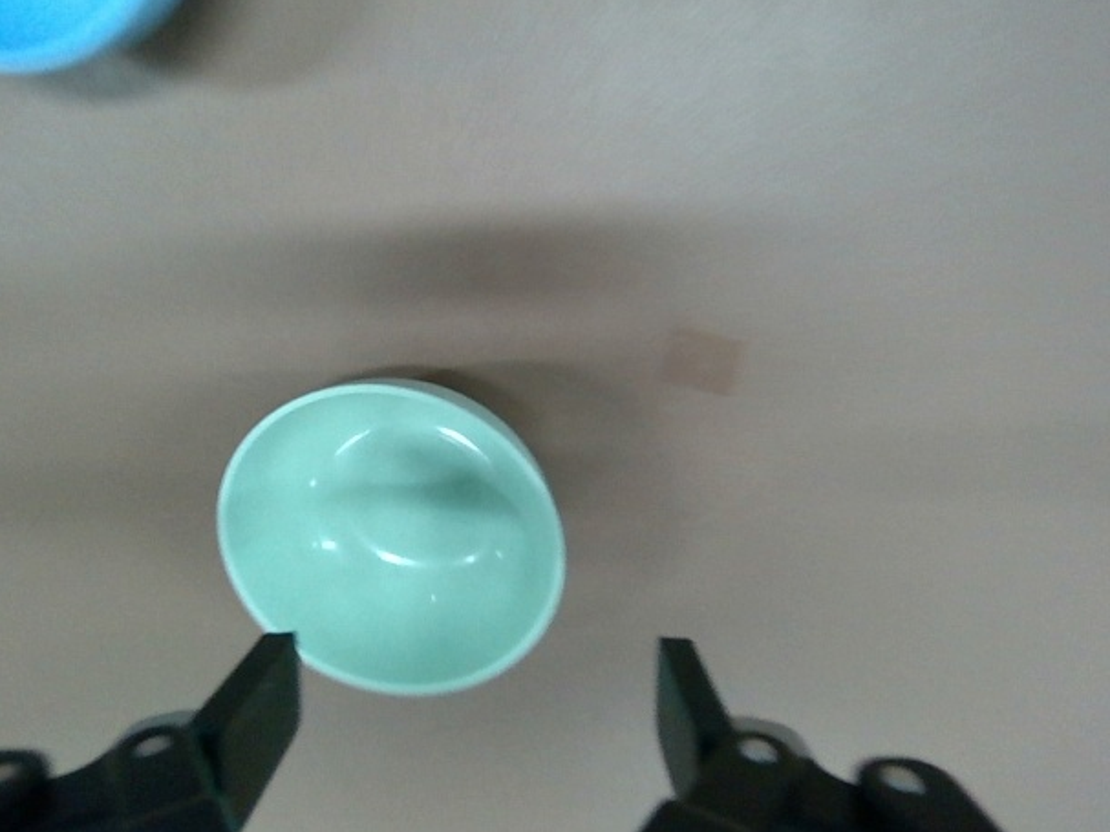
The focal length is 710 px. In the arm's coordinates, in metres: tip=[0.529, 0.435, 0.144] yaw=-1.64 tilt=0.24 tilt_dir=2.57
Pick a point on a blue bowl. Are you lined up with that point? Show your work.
Blue bowl: at (15, 15)
Going straight down, the gripper lands at: (539, 435)
Error right in the image ~ -0.182 m
Error up in the image ~ 0.161 m
Image right, in the arm's axes = (cos(yaw), sin(yaw)) = (cos(-1.64), sin(-1.64)) = (-0.069, -0.998)
Image up, in the arm's axes = (-sin(yaw), cos(yaw)) = (0.998, -0.069)
Move = error right * image right + error up * image up = -0.182 * (-0.069, -0.998) + 0.161 * (0.998, -0.069) = (0.173, 0.171) m
Goal = tip + move = (0.529, 0.435) + (0.173, 0.171) = (0.702, 0.606) m
Length of the move = sqrt(0.173**2 + 0.171**2) = 0.243 m
Lined up (within 0.02 m)? 0.243 >= 0.02, so no
